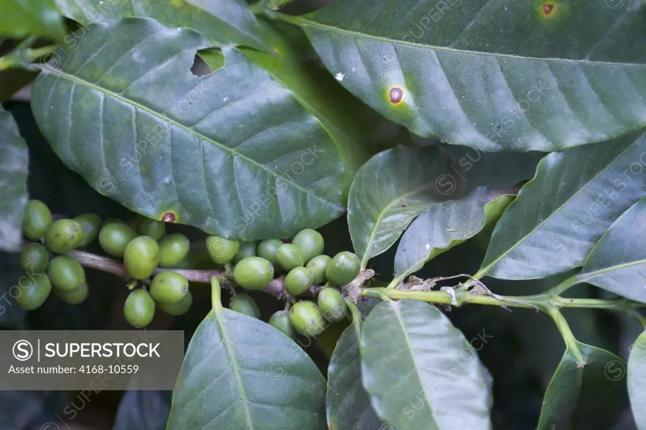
Q: Depth estimate for the large green leaf located at (189, 134), please. [centimetres] Digits only.
A: 25.2
Q: how far is the cluster of green coffee berry located at (111, 244) from the large green leaf located at (189, 134) in real life
[centimetres] Digits only.
A: 4.7
Q: what depth is the unripe coffee cherry located at (141, 257) at
[centimetres] Digits only.
A: 24.4
Q: Judging from the image, how far is the unripe coffee cherry located at (141, 257) from the leaf midrib located at (182, 126)? [centimetres] Digits only.
A: 4.7
